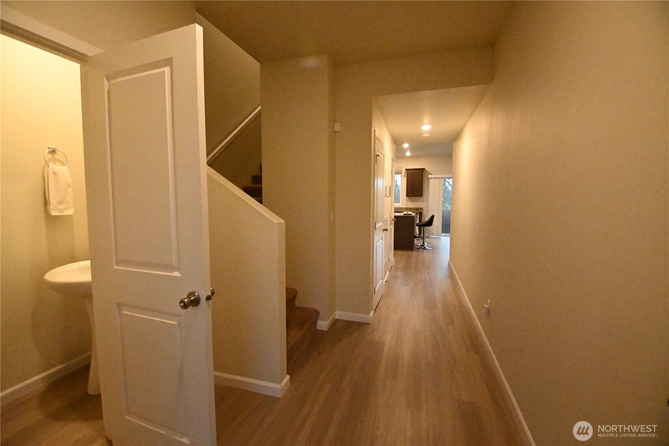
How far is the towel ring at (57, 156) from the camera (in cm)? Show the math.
Opposite edges: (43, 157), (67, 157)
Real span ≈ 16.9 cm
Span in pixels = 67 - 43 = 24 px
Focal length ≈ 280 px
Depth = focal length × real span / span in pixels = 280 × 16.9 / 24 = 197.2 cm
